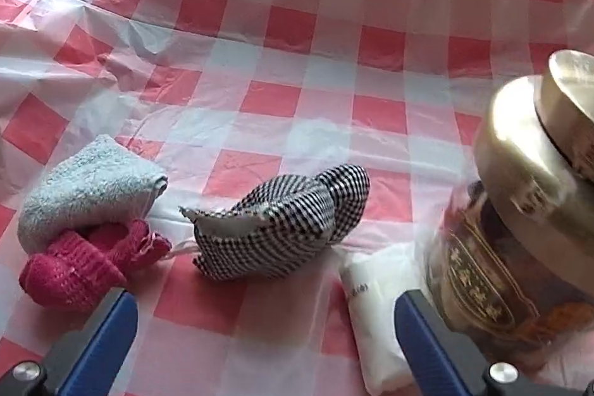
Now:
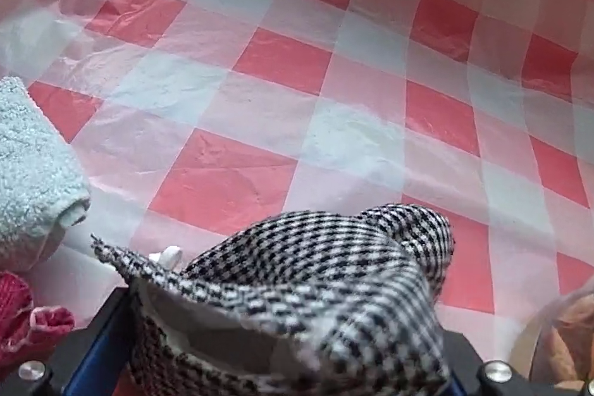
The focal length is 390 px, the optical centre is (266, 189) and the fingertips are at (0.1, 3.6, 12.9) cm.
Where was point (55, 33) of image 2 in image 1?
[120, 104]
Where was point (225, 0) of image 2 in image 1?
[227, 64]
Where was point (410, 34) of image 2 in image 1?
[357, 61]
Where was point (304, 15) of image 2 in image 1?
[281, 65]
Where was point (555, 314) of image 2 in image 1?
[449, 213]
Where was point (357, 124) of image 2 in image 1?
[319, 130]
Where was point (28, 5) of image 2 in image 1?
[97, 88]
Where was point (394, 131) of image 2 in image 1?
[344, 130]
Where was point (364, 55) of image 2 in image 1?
[324, 84]
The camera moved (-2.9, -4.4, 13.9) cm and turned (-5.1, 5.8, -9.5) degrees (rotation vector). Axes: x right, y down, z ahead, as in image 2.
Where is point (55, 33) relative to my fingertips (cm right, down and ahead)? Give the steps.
Match in image 1: (120, 104)
Lens distortion: too large to triangulate
Depth ≈ 22.5 cm
Right of the camera ≈ -14.6 cm
Down from the camera ≈ -10.8 cm
From the fingertips = (right, down, depth) - fingertips = (-14.6, -10.8, 22.5) - (0.1, 3.6, 12.9) = (-14.7, -14.4, 9.6) cm
Between the fingers? no
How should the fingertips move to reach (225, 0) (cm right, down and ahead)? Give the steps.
Match in image 1: (227, 64)
Lens distortion: too large to triangulate
Depth ≈ 27.0 cm
Right of the camera ≈ -3.1 cm
Down from the camera ≈ -14.4 cm
From the fingertips = (right, down, depth) - fingertips = (-3.1, -14.4, 27.0) - (0.1, 3.6, 12.9) = (-3.2, -18.0, 14.1) cm
Between the fingers? no
